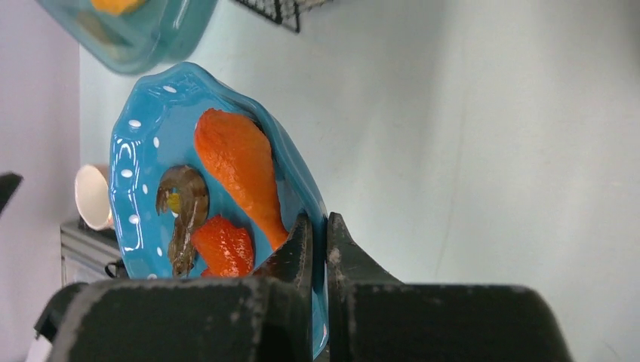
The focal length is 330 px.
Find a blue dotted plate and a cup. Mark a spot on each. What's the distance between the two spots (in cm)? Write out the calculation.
Blue dotted plate: pixel (174, 94), depth ≈ 18.2 cm
Cup: pixel (92, 176), depth ≈ 42.6 cm
Offset across the image ≈ 22.5 cm
Depth offset = 42.6 - 18.2 = 24.4 cm
Total distance = √(offset across the image² + depth offset²) = √(22.5² + 24.4²) = 33.2 cm
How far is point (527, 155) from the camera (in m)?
0.285
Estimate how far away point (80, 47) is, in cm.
59.1
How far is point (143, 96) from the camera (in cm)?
19.2
